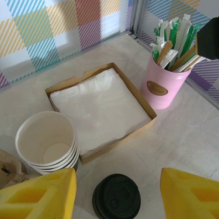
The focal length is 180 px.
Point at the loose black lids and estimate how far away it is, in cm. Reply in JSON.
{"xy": [110, 202], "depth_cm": 32.1}
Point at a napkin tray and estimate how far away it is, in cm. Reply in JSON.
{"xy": [119, 143], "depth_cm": 43.2}
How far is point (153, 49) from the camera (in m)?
0.376
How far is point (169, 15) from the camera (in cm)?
60.8
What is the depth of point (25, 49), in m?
0.507
